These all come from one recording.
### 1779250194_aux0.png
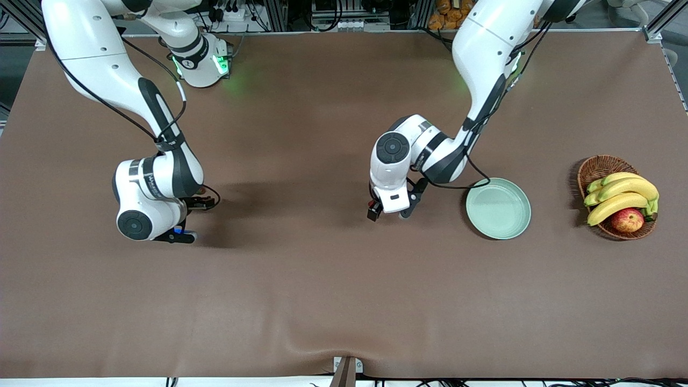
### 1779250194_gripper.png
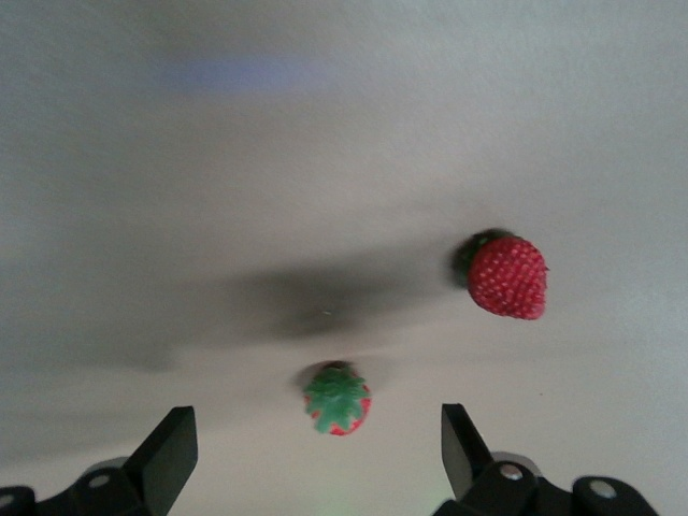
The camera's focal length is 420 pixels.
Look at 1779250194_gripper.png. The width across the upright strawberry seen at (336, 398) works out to thirty millimetres.
